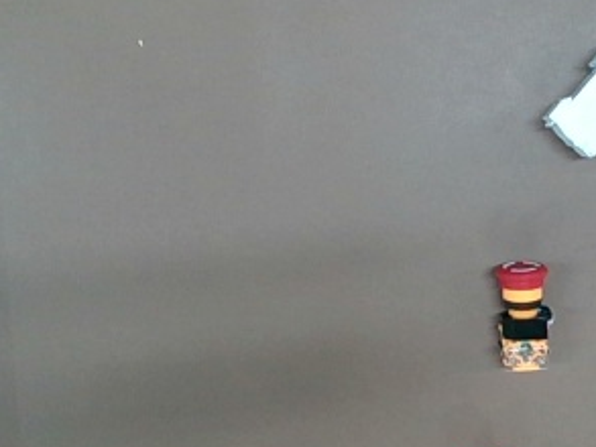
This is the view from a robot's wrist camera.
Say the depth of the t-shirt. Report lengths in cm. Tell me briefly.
I'd need a view that shows the t-shirt, and this one doesn't.
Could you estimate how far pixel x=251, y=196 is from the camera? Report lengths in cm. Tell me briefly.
Depth: 60.7 cm.
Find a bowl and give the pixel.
I don't see a bowl.
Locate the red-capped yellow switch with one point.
x=521, y=313
